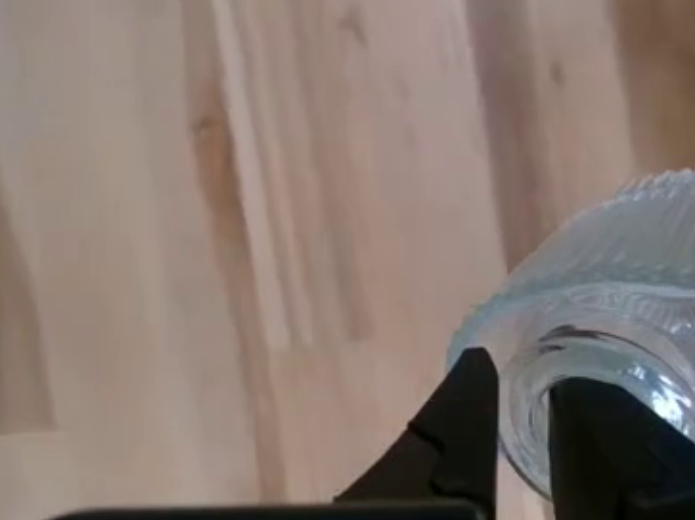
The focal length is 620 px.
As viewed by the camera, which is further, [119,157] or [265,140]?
[119,157]

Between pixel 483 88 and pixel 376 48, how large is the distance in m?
0.039

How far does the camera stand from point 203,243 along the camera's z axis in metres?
0.233

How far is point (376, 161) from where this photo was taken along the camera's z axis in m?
0.208

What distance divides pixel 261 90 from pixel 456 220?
83 mm

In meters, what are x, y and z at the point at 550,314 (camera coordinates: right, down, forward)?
(0.035, 0.009, 0.103)

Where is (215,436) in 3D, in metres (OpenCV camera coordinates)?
(-0.046, 0.064, 0.233)

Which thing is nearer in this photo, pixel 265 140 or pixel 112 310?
pixel 265 140

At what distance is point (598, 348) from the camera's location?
9.7 cm

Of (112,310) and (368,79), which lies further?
(112,310)

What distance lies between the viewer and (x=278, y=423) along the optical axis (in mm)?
223

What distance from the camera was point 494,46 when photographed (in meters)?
0.192

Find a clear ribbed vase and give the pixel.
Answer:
(688,308)

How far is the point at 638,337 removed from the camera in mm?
98

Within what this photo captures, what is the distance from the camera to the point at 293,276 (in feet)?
0.722

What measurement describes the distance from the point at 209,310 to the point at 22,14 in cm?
13.7

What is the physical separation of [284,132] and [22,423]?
0.156 metres

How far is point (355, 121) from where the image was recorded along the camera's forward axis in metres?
0.210
